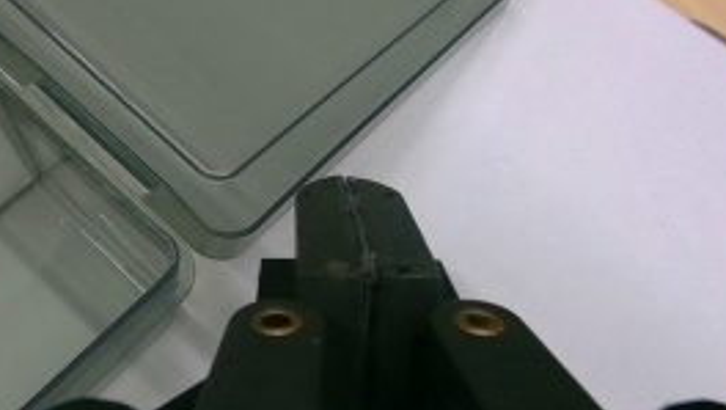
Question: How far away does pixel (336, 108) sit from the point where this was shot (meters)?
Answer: 0.154

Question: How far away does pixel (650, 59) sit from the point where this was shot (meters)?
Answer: 0.196

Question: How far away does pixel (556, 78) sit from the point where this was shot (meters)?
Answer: 0.184

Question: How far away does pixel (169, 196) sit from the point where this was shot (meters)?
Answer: 0.099

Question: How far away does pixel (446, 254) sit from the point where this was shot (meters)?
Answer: 0.153

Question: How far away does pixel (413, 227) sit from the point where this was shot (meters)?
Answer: 0.090

